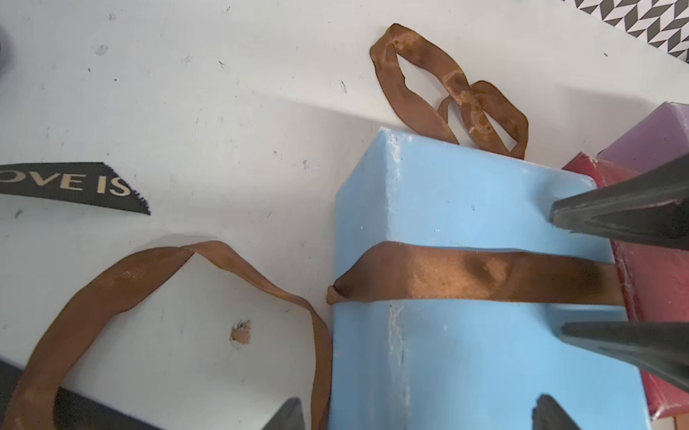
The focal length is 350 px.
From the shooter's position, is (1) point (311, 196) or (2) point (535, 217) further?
(1) point (311, 196)

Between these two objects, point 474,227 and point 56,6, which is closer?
point 474,227

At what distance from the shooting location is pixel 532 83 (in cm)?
33.9

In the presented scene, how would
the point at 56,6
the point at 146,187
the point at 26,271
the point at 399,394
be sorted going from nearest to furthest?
the point at 399,394 → the point at 26,271 → the point at 146,187 → the point at 56,6

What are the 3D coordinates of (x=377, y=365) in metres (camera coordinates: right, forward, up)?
(0.013, 0.130, -0.051)

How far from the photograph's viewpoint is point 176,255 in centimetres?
18.8

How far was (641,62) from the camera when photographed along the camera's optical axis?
0.435 meters

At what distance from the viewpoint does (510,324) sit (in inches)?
5.47

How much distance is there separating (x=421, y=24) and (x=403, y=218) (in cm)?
25.0

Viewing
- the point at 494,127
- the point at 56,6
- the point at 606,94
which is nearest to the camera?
the point at 56,6

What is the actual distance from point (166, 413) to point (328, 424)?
0.071 meters

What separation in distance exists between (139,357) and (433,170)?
0.152 metres

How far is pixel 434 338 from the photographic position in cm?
12.9

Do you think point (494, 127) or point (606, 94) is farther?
point (606, 94)

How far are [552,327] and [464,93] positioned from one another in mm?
203

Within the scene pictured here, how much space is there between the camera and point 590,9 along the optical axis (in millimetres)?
434

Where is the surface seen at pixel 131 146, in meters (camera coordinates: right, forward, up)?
(-0.111, 0.203, 0.035)

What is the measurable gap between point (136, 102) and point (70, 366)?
0.127m

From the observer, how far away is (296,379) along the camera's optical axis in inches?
7.28

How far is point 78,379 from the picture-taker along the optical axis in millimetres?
165

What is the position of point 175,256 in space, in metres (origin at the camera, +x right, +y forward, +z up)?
(-0.082, 0.187, -0.019)

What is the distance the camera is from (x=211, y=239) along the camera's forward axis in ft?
0.647

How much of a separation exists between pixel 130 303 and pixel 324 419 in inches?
4.02
